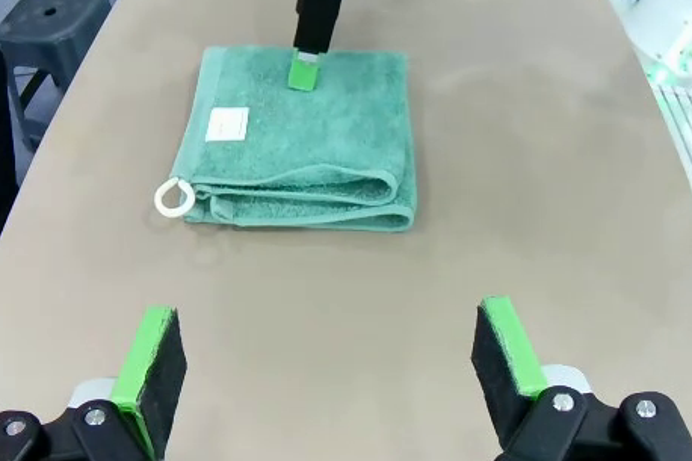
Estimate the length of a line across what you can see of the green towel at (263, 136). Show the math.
True size ≈ 18.1 cm
Edge pixels: (184, 134), (411, 142)
Size in the image = √((411 - 184)² + (142 - 134)²) = 227 px
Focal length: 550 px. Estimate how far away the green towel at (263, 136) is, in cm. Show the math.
Depth = focal length × true size / size in the image = 550 × 18.1 / 227 = 43.9 cm
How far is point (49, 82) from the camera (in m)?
1.653
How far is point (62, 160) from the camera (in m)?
0.421
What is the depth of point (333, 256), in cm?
38.6
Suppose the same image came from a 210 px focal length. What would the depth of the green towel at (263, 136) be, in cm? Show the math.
Depth = focal length × true size / size in the image = 210 × 18.1 / 227 = 16.7 cm
